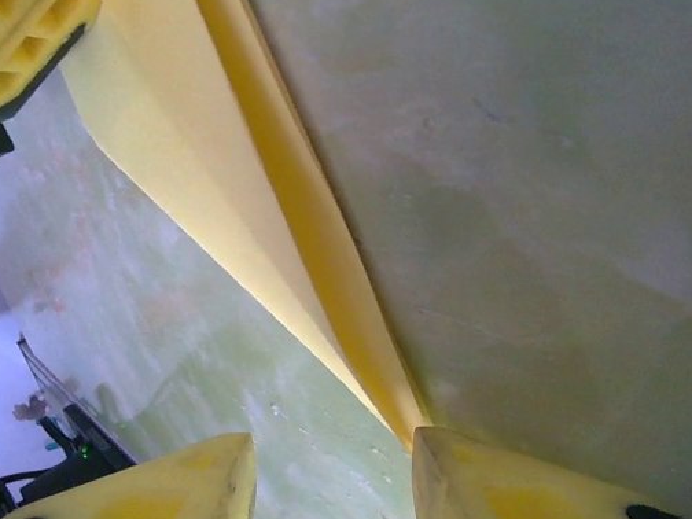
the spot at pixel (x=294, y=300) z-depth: 114 mm
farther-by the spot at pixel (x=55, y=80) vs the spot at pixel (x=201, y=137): 54 mm
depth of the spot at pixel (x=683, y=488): 67 mm
